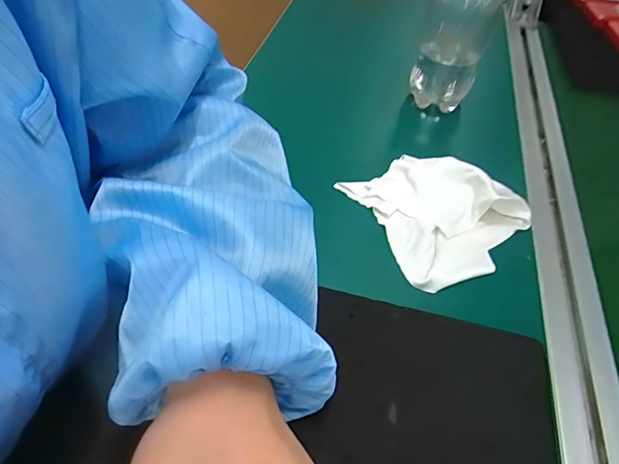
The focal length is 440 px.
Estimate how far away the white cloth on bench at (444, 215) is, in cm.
34.8
